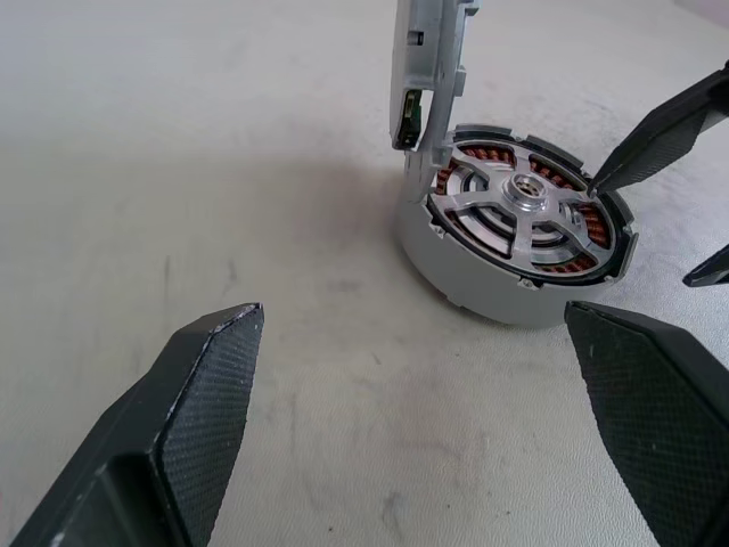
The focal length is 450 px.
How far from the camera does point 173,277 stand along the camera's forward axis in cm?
12.2

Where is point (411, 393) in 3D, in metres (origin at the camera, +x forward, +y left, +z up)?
(0.114, -0.012, -0.030)

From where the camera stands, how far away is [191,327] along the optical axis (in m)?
0.078

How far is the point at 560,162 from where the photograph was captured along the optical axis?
0.171 meters

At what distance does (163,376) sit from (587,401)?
4.24 inches

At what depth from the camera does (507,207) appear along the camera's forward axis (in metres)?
0.145

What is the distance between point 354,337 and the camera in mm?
122

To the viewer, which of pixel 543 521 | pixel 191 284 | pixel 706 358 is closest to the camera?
pixel 706 358

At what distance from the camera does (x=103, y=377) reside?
0.099 meters

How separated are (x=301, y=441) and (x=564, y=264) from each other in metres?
0.097

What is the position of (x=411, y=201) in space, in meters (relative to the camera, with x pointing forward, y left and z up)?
(0.138, -0.015, 0.023)

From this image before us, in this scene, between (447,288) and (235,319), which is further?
(447,288)

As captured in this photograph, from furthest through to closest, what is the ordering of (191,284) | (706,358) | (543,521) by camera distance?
(191,284) > (543,521) > (706,358)

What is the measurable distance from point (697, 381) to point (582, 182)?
12.1cm

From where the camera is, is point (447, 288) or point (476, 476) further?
point (447, 288)

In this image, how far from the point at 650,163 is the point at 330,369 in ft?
0.517

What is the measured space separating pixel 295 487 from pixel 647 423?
66mm

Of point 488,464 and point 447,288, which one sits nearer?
point 488,464

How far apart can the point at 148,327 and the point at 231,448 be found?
0.145 ft

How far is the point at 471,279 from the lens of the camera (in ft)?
0.425

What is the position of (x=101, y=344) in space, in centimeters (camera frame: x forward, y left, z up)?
(10.5, 6.2, -1.6)

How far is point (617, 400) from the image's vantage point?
8.0 cm

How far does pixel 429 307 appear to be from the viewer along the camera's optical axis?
0.137 m
